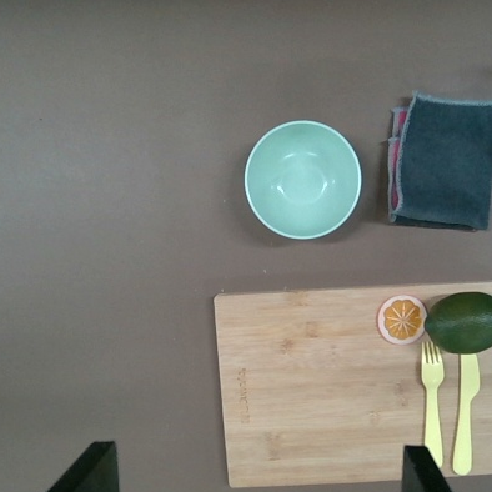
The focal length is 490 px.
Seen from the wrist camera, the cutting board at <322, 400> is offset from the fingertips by 46 millimeters to the right.
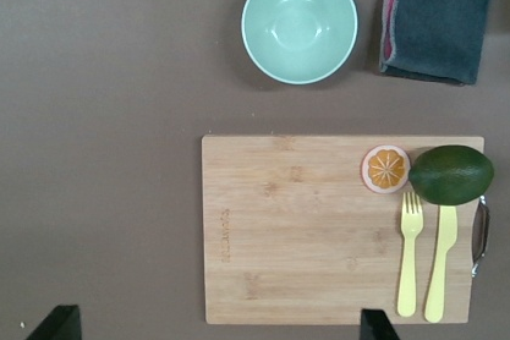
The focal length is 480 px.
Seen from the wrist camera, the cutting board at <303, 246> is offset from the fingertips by 73 millimeters to the right.
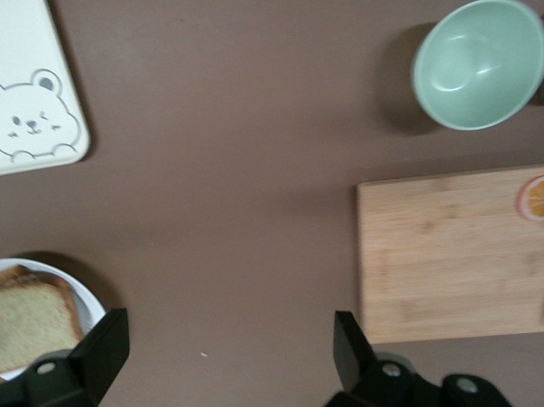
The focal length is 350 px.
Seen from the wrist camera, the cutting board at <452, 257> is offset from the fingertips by 265 millimeters to the right.
